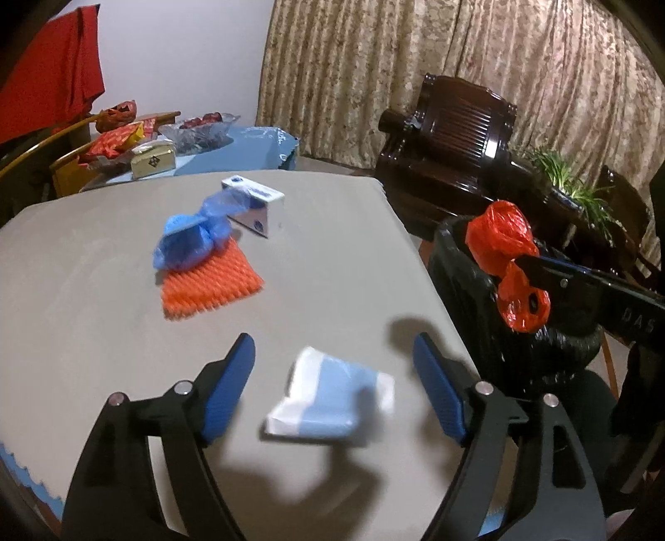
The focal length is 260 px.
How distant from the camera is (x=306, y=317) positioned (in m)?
0.242

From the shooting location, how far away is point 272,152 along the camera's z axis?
2.346 ft

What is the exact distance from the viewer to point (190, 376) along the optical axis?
0.175 metres

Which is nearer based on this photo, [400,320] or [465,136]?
[400,320]

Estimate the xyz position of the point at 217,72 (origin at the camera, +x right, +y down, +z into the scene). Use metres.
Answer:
(-0.970, -1.655, 1.445)

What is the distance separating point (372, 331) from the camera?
23.9cm

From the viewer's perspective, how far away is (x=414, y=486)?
0.432 feet

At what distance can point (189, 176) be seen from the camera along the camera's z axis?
461 millimetres

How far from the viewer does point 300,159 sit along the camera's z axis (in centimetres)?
210.7

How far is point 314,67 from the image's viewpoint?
66.13 inches

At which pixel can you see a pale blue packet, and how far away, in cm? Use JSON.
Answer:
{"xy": [332, 403], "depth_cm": 16.1}

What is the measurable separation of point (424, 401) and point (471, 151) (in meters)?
1.754

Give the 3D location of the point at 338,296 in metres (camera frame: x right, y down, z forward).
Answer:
(0.003, 0.024, 0.269)

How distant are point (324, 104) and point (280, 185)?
6.323 feet

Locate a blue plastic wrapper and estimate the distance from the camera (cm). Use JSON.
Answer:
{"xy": [195, 237], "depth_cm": 23.2}

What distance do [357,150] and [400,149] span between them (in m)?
0.929

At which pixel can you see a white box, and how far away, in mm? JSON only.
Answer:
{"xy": [258, 204], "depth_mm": 302}

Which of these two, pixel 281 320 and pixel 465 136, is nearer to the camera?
pixel 281 320

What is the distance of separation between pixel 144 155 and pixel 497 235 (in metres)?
0.685

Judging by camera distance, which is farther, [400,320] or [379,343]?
[400,320]

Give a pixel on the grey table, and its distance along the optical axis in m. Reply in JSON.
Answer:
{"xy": [124, 291], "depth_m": 0.221}
